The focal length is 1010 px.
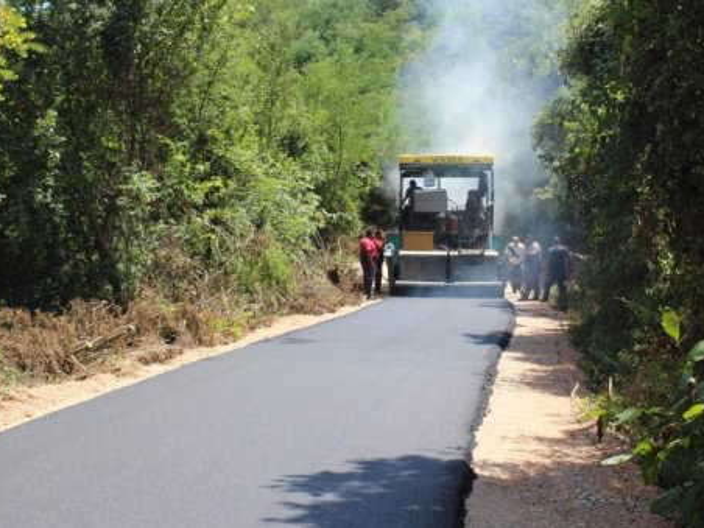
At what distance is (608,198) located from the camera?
871 centimetres

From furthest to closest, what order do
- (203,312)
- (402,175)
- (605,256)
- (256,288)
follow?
(402,175) → (256,288) → (203,312) → (605,256)

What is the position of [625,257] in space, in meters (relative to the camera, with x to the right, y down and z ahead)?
(2.91, -0.07, 10.69)

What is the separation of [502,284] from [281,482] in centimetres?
1966

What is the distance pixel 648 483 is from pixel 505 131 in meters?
34.8

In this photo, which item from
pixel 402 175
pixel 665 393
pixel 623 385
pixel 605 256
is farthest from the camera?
pixel 402 175

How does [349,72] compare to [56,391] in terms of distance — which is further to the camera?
[349,72]

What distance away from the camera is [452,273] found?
83.8 feet

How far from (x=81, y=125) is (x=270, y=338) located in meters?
4.76

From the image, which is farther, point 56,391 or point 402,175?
point 402,175

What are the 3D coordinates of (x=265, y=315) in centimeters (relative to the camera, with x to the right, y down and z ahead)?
(-158, 94, 1861)

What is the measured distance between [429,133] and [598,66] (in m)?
28.5

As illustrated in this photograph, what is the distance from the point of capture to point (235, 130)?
67.6 ft

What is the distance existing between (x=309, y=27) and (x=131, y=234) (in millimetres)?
37877

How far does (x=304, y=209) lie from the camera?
21829 millimetres

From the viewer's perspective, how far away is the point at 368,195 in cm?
4037

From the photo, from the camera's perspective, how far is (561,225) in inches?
1122

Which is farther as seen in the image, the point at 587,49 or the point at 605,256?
the point at 587,49

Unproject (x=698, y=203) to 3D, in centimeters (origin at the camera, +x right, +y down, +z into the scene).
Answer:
(213, -37, 618)

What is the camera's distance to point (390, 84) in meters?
47.3

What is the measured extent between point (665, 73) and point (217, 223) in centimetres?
1380

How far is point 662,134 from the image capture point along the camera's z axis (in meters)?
6.31

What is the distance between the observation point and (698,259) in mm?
6145
